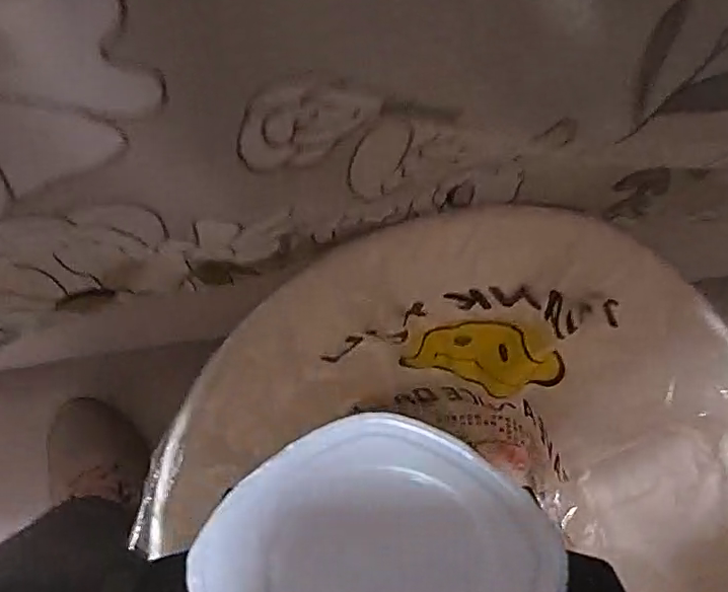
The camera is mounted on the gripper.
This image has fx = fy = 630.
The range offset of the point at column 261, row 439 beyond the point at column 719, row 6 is 0.20 metres.
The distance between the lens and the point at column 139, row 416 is 0.48 metres.
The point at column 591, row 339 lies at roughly 0.30 metres from the camera.
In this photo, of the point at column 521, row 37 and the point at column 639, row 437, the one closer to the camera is the point at column 521, row 37.
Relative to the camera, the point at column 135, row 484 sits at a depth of 0.43 metres.
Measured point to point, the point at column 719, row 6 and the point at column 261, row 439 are 0.26 metres apart.
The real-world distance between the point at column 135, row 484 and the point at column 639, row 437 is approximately 0.35 metres.
